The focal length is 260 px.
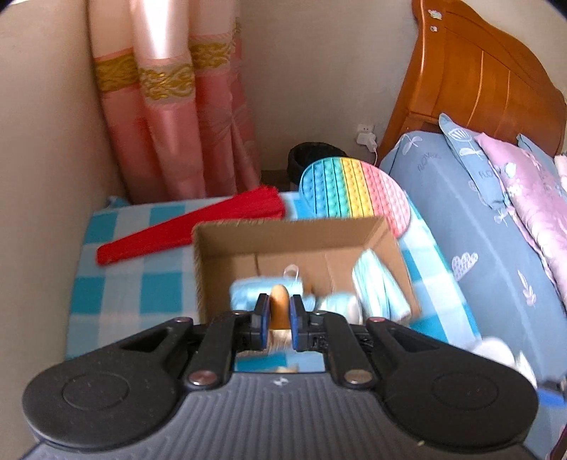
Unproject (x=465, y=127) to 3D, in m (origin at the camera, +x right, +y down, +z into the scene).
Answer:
(0.845, -0.504, 0.907)

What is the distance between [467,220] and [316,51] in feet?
2.559

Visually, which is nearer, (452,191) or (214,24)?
(214,24)

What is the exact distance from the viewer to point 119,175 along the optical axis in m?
0.471

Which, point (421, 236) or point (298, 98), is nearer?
point (421, 236)

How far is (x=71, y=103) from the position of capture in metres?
0.257

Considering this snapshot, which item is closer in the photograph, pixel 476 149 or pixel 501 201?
pixel 501 201

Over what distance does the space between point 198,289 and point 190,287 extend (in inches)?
3.41

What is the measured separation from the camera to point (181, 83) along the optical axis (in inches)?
11.58

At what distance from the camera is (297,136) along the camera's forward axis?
3.602 ft

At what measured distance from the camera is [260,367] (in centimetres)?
25.9

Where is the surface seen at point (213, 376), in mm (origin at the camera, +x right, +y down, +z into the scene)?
(-17, 34, 58)

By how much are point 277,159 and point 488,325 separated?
1.069m

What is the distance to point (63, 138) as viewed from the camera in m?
0.254

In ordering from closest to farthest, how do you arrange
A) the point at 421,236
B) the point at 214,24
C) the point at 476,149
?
1. the point at 214,24
2. the point at 421,236
3. the point at 476,149

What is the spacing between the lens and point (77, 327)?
0.248 meters

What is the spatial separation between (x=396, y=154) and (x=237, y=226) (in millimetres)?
921

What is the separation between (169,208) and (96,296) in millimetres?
172

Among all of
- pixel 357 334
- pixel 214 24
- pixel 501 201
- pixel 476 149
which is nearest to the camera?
pixel 357 334

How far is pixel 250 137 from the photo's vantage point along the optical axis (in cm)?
99.7

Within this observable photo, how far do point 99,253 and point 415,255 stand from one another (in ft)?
1.548

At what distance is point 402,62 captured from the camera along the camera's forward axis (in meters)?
0.830

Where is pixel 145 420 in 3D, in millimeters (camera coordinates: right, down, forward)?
(-28, 38, 40)
